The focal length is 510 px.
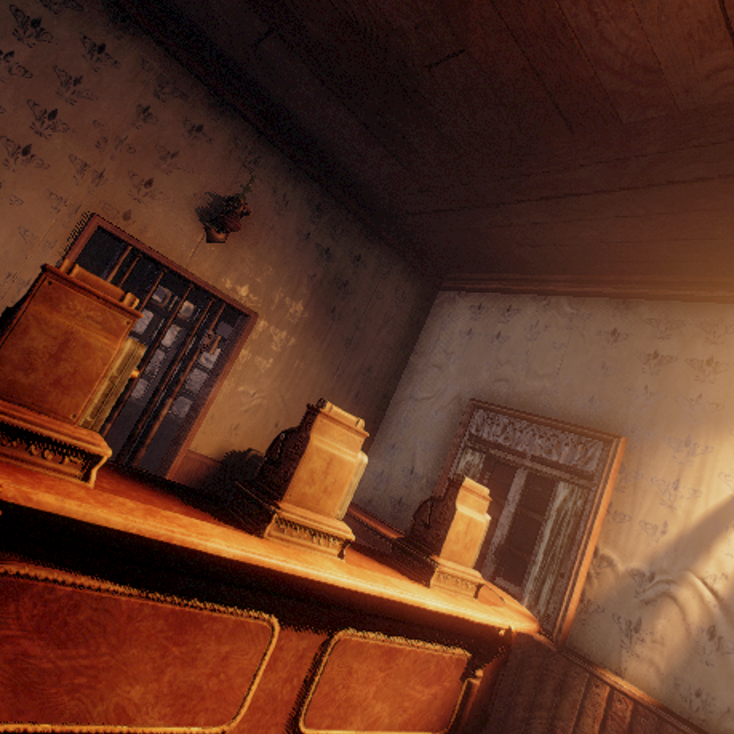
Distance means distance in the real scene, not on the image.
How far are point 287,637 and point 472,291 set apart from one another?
468 cm

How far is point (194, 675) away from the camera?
188cm

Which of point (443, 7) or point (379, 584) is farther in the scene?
point (443, 7)

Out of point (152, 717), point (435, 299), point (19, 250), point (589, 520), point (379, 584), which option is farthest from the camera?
point (435, 299)

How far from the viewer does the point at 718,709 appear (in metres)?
3.26

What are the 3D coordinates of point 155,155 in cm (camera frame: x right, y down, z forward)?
(-178, -179, 414)

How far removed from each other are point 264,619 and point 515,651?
9.33 ft

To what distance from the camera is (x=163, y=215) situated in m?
4.27

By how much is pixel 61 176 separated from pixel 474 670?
14.1 ft

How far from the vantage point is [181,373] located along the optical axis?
15.1 ft

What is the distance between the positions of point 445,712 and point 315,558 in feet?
4.30

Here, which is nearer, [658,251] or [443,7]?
[443,7]

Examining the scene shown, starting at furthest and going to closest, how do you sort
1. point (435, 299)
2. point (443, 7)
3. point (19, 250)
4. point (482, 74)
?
point (435, 299) → point (19, 250) → point (482, 74) → point (443, 7)

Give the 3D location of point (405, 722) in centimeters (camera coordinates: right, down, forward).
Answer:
(18, 168, 264)

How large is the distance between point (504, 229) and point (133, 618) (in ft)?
14.1

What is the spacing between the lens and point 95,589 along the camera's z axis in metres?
1.63

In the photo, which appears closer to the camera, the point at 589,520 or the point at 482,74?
the point at 482,74

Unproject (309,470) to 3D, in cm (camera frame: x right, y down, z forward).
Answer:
(-25, 44, 229)

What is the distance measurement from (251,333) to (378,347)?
163cm

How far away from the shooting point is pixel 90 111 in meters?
3.79

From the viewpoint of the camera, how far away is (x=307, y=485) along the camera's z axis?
7.54 feet

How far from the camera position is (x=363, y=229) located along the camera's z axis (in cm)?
561

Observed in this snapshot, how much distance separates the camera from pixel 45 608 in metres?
1.54
